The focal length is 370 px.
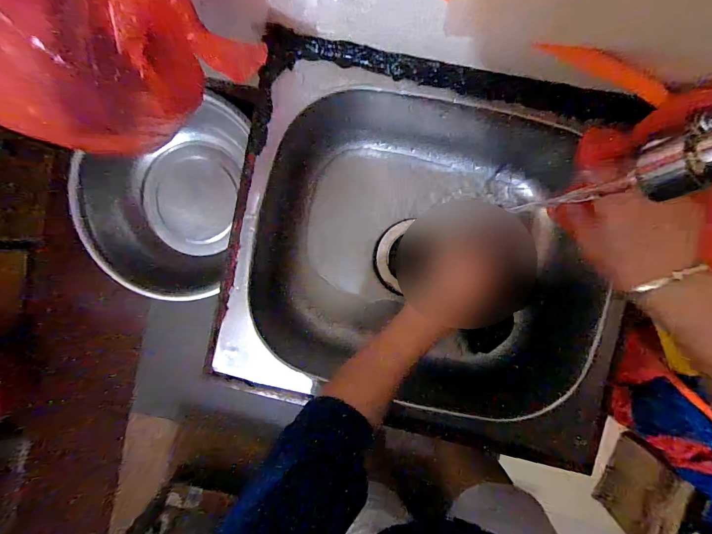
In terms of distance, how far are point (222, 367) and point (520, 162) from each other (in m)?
0.46

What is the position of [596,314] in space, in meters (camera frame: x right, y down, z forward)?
(0.257, 0.052, 0.405)

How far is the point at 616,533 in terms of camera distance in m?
0.74

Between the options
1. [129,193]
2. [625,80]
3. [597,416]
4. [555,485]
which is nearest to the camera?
[625,80]

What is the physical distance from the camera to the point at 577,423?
390 millimetres

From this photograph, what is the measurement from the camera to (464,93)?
0.40m

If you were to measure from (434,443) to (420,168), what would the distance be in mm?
354

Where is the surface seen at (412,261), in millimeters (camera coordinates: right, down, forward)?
(67, -6, 443)

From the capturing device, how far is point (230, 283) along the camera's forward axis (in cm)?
41.2

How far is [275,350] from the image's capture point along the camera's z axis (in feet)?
1.45

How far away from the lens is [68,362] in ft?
1.05

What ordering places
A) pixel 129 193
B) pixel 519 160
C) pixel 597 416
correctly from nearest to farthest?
pixel 597 416 → pixel 519 160 → pixel 129 193

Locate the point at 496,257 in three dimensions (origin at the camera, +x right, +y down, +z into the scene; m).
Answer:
(0.167, -0.011, 0.448)

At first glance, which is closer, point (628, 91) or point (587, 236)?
point (628, 91)

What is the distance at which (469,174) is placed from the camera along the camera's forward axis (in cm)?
52.7

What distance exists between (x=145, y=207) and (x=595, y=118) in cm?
71.5

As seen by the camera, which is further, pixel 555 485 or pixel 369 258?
pixel 555 485

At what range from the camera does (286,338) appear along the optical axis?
0.46m

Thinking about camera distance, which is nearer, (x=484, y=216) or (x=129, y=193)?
(x=484, y=216)

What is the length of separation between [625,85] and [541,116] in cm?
7.0

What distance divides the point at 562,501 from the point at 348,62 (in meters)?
0.94

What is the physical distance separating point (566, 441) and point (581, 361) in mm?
84

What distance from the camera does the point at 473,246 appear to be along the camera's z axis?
0.45 m
